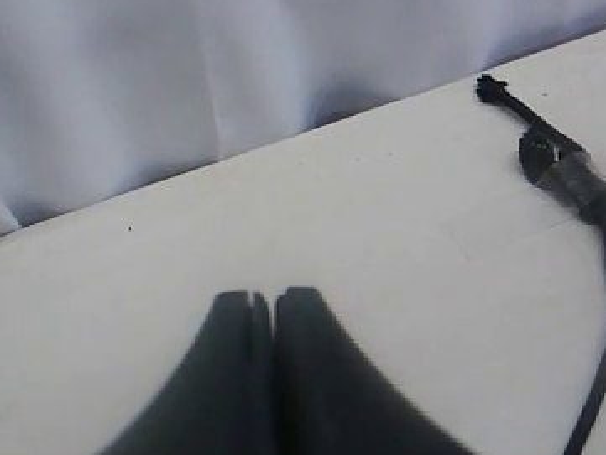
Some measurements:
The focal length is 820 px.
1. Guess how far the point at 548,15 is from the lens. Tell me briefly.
About 22.4 inches.
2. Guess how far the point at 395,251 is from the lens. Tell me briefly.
About 18.9 inches.
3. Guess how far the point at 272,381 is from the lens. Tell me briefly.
About 4.0 inches.
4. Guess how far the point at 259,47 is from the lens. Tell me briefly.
About 19.4 inches.
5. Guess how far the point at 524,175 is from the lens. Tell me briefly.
About 20.0 inches.
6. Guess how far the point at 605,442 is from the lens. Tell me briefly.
About 15.7 inches.
